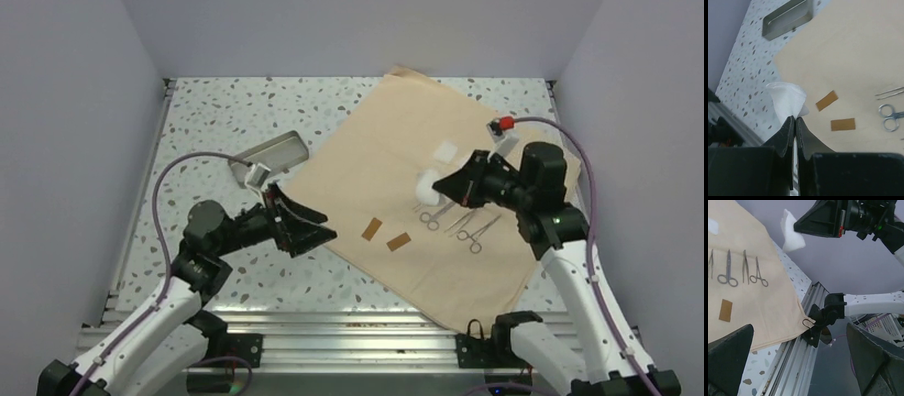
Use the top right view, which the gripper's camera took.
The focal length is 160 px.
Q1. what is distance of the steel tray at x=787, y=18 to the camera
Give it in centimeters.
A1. 55.3

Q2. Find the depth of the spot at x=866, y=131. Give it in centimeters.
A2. 33.8

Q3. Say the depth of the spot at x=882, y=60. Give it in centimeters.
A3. 34.9

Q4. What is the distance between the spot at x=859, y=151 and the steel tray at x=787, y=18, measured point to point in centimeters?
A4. 59.8

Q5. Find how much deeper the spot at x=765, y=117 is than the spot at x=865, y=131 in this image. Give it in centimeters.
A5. 18.0

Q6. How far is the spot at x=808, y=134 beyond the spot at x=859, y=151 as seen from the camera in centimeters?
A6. 6.4

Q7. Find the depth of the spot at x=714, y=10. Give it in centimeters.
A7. 67.2

